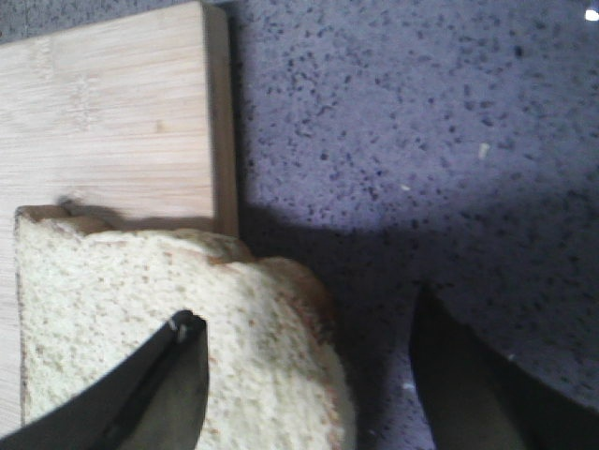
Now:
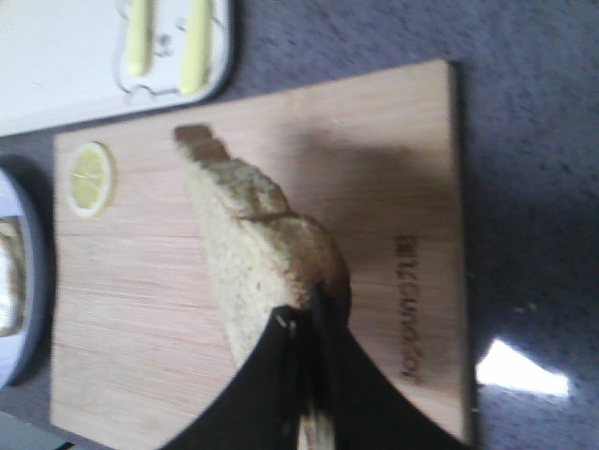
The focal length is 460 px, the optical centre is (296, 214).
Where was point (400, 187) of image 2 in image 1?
[156, 178]
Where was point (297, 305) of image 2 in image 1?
moved
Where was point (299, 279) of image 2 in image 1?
moved
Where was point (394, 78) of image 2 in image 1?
[145, 26]
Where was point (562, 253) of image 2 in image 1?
[340, 266]
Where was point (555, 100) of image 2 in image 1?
[340, 67]
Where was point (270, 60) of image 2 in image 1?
out of view
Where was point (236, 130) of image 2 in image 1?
out of view
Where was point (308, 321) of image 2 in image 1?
on the gripper
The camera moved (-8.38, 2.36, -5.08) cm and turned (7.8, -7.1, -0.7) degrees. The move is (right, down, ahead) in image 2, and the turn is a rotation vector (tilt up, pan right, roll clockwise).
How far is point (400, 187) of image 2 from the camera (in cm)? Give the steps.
In image 1: (156, 178)
Lens distortion: small
Corrected for the turn = (156, 178) rotated by (-7.8, 7.1, 0.7) degrees = (217, 240)
Disparity in x = 217 − 400 = -183 px
Pixels from centre = 217 − 296 = -79 px
Depth = (focal length × move right − pixels from centre × move ahead) / disparity = (460 × (-8.38) − (-79) × (-5.08)) / (-183) = (-3854.8 − 401.32) / (-183) = -4256.12 / (-183) = 23.3 cm
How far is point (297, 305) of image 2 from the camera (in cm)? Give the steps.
In image 1: it moved, so can't triangulate
Depth by eye ≈ 11.2 cm
